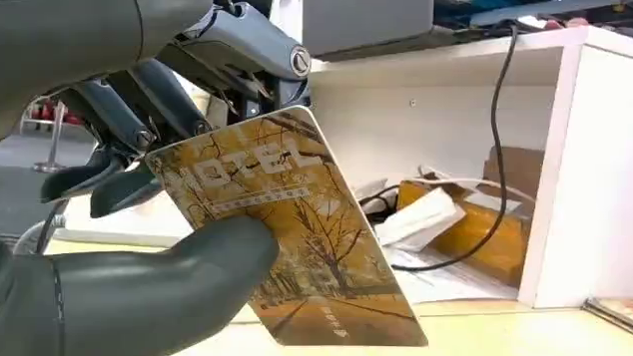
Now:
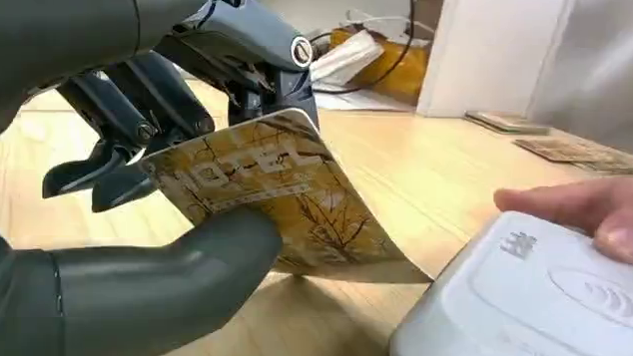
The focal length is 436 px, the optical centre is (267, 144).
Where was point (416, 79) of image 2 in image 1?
[512, 253]
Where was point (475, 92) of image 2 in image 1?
[596, 279]
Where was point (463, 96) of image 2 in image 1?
[581, 284]
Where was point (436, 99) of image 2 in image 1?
[545, 287]
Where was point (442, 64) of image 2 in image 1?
[549, 243]
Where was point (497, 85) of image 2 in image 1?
[623, 265]
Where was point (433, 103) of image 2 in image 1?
[541, 292]
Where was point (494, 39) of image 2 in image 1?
[612, 210]
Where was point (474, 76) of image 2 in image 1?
[591, 255]
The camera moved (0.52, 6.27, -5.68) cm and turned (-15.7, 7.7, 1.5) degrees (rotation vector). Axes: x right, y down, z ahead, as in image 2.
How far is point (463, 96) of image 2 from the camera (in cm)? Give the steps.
In image 1: (581, 284)
Lens distortion: small
Corrected for the turn = (581, 284) rotated by (15.7, -7.7, -1.5) degrees = (490, 148)
Shift in y = 148 - 96 = 52 px
Pixels from centre = 148 - 144 = 4 px
Depth = (focal length · move down - pixels from centre · move ahead) / shift = (436 · 6.27 - 4 · (-5.68)) / 52 = (2733.72 - (-22.72)) / 52 = 2756.44 / 52 = 53.0 cm
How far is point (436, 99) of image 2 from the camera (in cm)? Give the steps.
In image 1: (545, 287)
Lens distortion: small
Corrected for the turn = (545, 287) rotated by (15.7, -7.7, -1.5) degrees = (460, 152)
Shift in y = 152 - 99 = 53 px
Pixels from centre = 152 - 144 = 8 px
Depth = (focal length · move down - pixels from centre · move ahead) / shift = (436 · 6.27 - 8 · (-5.68)) / 53 = (2733.72 - (-45.44)) / 53 = 2779.16 / 53 = 52.4 cm
